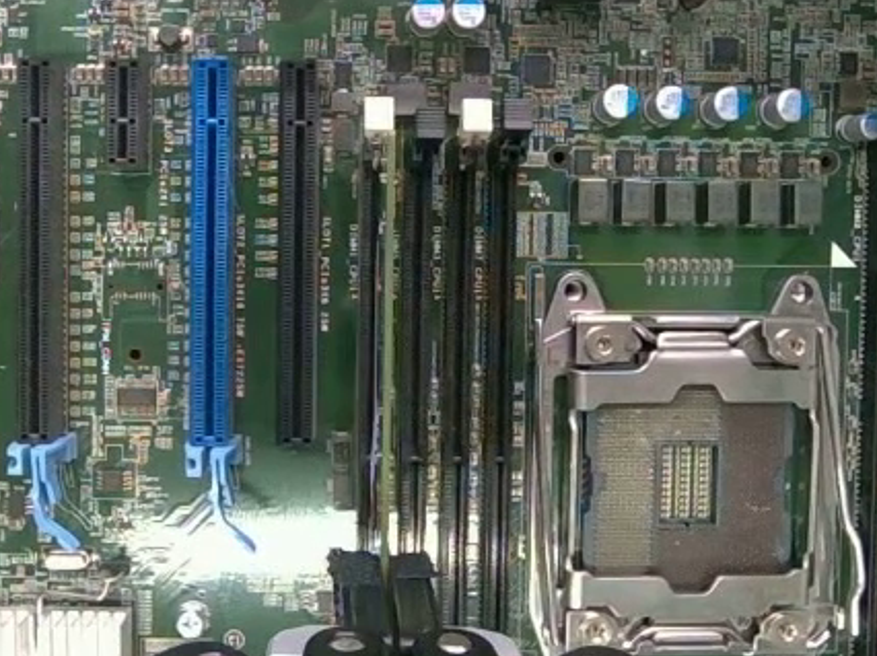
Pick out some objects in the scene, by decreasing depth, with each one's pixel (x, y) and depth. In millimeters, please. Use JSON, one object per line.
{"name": "black expansion slot", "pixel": [499, 340], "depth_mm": 197}
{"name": "black memory slot", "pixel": [412, 338], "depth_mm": 197}
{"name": "black memory slot", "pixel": [369, 188], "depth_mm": 196}
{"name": "black memory slot", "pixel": [460, 179], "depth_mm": 196}
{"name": "black expansion slot", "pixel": [42, 219], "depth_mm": 195}
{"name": "black expansion slot", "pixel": [299, 112], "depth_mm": 194}
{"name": "black expansion slot", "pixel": [128, 116], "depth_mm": 191}
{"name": "blue expansion slot", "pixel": [213, 101], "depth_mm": 190}

